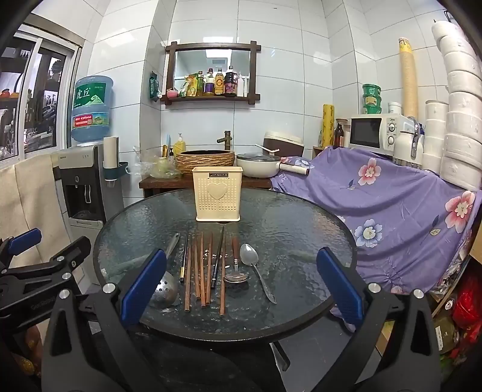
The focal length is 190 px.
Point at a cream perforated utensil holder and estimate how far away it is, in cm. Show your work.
Location: (217, 194)
Edges: (195, 193), (240, 193)
Size in pixels = 240 - 195 = 45 px
Real size ≈ 13.3 cm
Depth = focal length · real size / size in pixels = 190 · 13.3 / 45 = 56.2 cm
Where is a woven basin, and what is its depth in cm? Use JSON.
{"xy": [205, 161], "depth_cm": 104.3}
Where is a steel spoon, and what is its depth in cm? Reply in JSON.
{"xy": [256, 265], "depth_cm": 37.0}
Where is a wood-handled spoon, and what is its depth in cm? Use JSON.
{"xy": [236, 265], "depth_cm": 36.0}
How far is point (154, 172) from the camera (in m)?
1.023
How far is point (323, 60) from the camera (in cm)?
127.3
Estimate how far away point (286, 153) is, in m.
1.271
